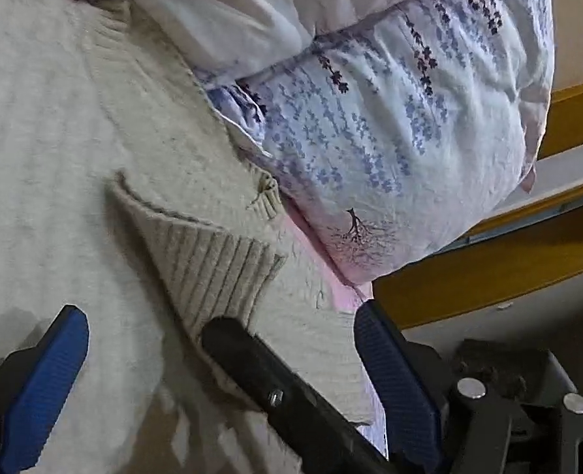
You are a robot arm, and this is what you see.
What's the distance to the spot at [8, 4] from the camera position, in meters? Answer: 0.110 metres
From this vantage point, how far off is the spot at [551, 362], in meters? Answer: 0.142 metres
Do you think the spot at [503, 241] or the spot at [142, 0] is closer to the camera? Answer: the spot at [142, 0]
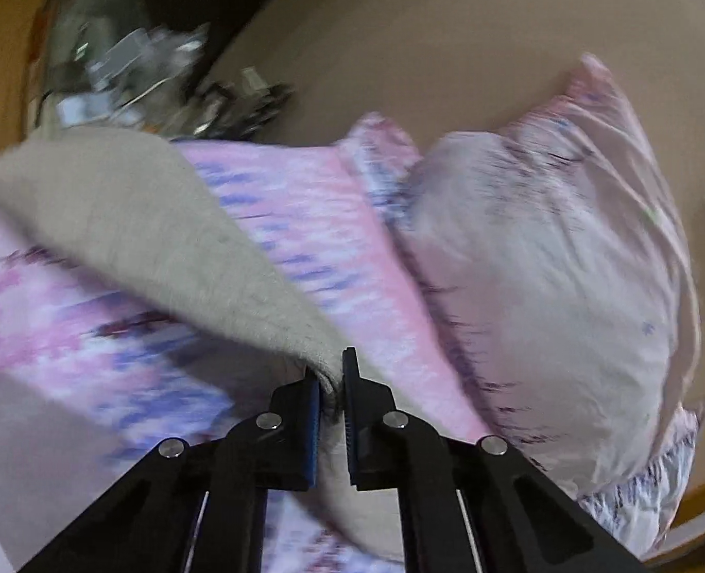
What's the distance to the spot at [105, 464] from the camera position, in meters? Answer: 0.075 metres
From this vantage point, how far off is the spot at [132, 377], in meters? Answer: 0.098 metres
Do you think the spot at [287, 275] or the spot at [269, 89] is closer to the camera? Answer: the spot at [287, 275]
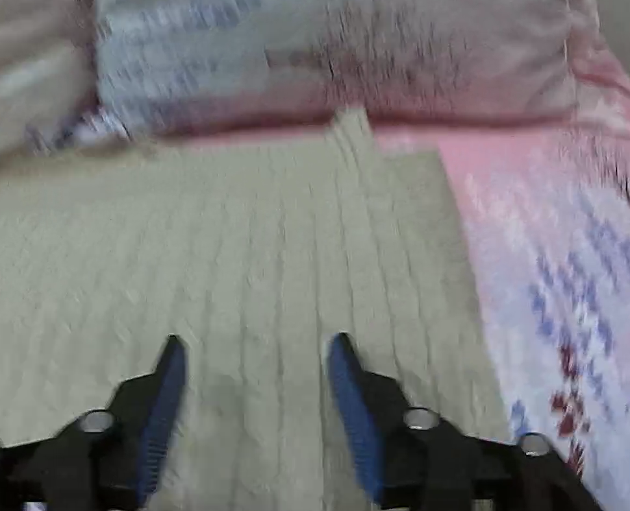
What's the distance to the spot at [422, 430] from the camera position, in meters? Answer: 0.079 metres
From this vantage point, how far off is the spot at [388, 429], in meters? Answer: 0.080 metres
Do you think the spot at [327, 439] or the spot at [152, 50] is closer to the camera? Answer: the spot at [327, 439]
